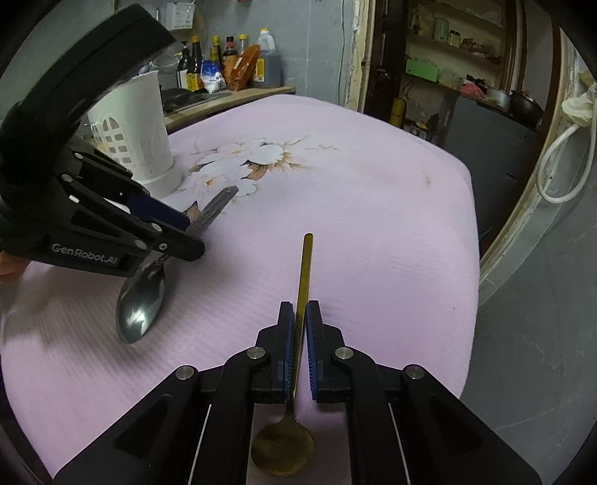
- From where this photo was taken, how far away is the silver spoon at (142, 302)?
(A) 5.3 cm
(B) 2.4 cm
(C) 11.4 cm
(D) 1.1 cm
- (C) 11.4 cm
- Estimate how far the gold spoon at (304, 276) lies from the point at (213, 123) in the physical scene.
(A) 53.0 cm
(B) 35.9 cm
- (B) 35.9 cm
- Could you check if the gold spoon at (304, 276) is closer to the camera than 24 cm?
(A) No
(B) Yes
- (B) Yes
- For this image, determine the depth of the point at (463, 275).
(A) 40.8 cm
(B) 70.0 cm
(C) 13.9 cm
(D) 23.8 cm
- (C) 13.9 cm
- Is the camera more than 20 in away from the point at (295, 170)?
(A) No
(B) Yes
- (A) No
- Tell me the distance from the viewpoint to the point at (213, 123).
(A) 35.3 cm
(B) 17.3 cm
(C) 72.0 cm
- (A) 35.3 cm
